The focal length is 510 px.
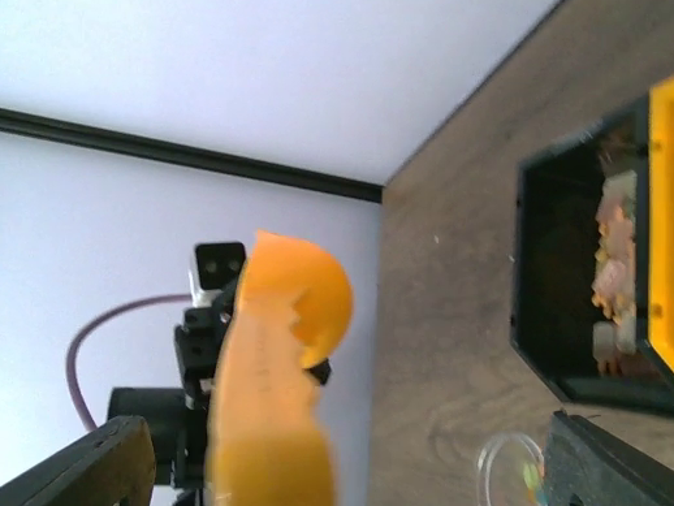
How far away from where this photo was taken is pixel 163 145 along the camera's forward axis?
2.870ft

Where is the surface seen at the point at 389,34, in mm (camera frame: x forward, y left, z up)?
(604, -62, 258)

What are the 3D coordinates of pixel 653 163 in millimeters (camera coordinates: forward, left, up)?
(269, -169, 48)

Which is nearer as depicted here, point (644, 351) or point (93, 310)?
point (644, 351)

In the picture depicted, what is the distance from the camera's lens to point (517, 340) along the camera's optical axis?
0.359 metres

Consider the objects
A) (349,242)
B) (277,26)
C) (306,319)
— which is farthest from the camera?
(349,242)

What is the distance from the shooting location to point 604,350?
0.368 metres

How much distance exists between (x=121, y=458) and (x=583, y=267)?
37.4cm

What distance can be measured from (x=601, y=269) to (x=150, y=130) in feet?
2.387

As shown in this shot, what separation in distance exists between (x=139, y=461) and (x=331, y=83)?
0.663 meters

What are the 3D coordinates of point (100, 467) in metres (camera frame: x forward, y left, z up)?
(0.078, 0.037, -0.034)

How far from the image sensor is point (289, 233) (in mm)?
928

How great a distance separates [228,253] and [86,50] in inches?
17.52

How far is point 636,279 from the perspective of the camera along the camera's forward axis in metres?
0.268

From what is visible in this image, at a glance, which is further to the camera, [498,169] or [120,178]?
[120,178]

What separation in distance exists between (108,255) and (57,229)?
0.088 meters

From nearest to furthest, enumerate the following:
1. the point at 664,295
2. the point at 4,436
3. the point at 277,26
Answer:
the point at 664,295 → the point at 277,26 → the point at 4,436

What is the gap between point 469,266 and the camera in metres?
0.595

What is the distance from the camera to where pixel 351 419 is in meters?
0.858

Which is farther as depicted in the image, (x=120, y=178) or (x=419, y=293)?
(x=120, y=178)

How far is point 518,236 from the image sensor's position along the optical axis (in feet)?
1.245

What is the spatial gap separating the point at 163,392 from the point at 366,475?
0.552 m

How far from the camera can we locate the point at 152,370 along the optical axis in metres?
0.793
